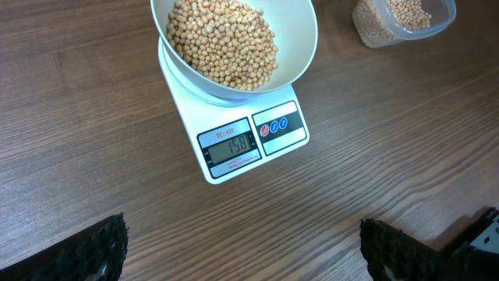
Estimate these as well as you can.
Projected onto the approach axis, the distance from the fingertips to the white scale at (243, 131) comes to 0.212 m.
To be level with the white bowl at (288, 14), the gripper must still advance 0.261 m.
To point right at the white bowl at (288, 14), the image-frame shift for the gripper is up.
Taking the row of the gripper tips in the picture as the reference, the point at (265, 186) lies above it.
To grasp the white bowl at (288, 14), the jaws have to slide right.
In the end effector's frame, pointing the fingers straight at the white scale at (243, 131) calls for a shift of 0.007 m left and 0.053 m down.
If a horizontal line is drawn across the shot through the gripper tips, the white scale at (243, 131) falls above it.
